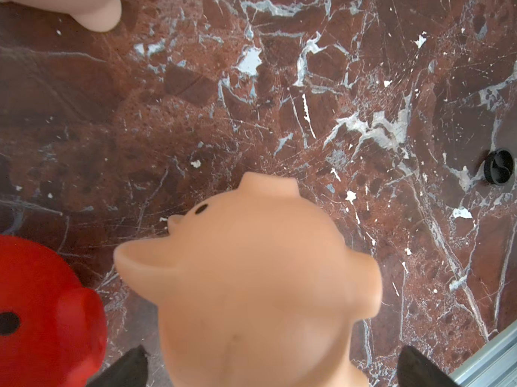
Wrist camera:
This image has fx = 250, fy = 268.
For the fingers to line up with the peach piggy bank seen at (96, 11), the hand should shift 0.10 m left.
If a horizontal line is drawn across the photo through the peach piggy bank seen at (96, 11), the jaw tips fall below it.
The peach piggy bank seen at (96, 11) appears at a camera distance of 0.14 m.
